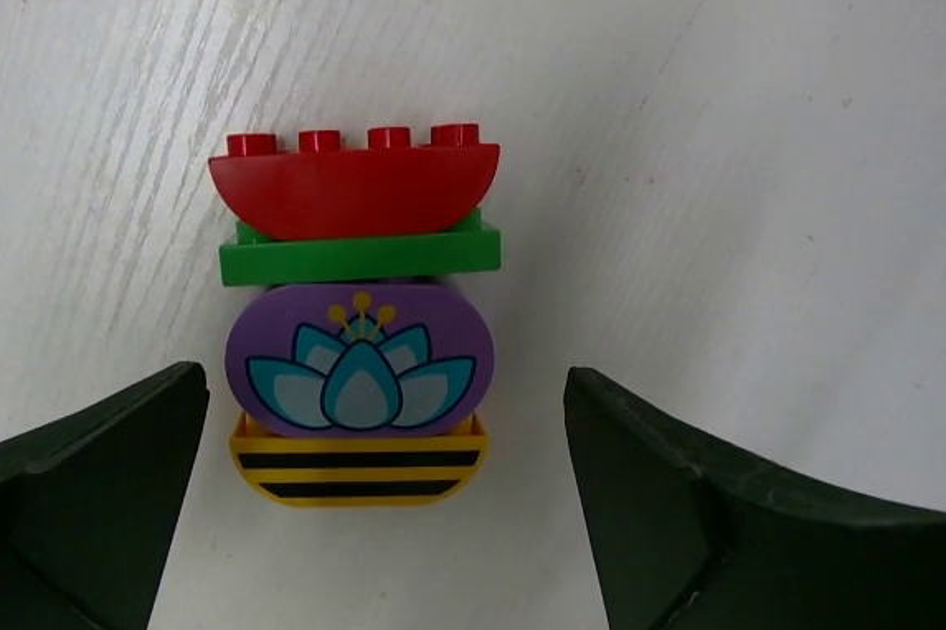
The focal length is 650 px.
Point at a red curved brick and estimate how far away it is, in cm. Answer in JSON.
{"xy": [354, 187], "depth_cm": 14.2}
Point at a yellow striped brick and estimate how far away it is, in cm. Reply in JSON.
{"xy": [360, 470], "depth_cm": 16.0}
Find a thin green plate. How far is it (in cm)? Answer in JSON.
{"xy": [360, 256], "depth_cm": 14.7}
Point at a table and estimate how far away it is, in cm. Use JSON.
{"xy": [717, 104], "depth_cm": 17.6}
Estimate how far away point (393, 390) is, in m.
0.155
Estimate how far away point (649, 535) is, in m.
0.098
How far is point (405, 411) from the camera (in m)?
0.157
